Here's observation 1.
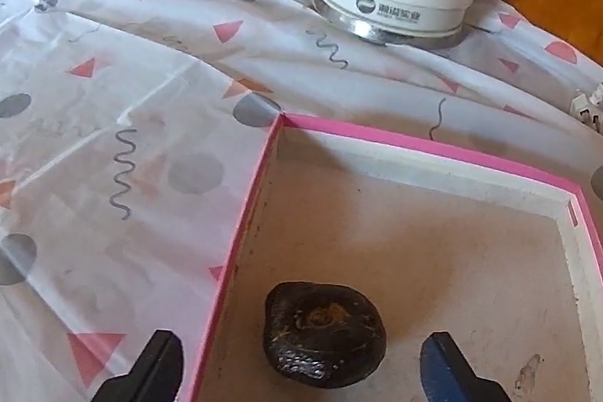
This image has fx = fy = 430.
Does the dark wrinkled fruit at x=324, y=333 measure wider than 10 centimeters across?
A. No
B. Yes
A.
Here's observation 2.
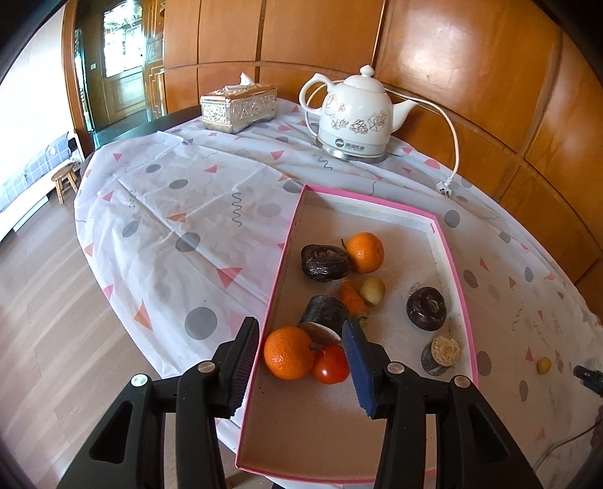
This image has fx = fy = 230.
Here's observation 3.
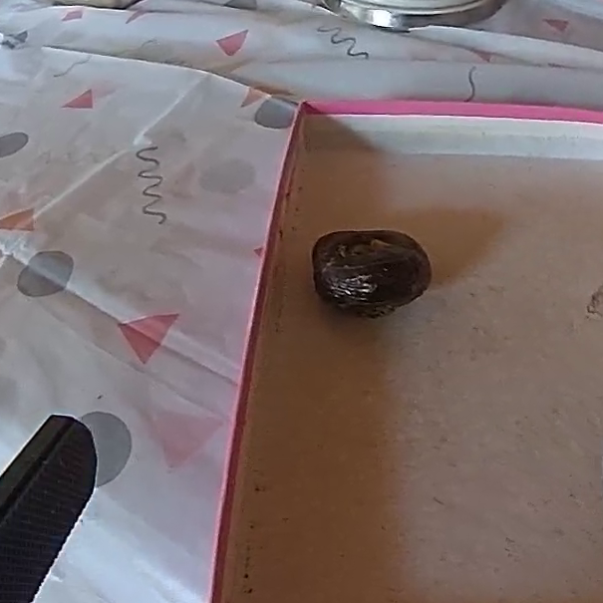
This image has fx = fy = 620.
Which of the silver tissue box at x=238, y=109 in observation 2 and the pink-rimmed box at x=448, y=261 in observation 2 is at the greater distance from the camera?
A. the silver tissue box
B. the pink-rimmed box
A.
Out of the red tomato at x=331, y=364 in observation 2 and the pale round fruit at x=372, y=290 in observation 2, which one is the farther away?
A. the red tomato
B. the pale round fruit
B.
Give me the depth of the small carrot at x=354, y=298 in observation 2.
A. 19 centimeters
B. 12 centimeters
A.
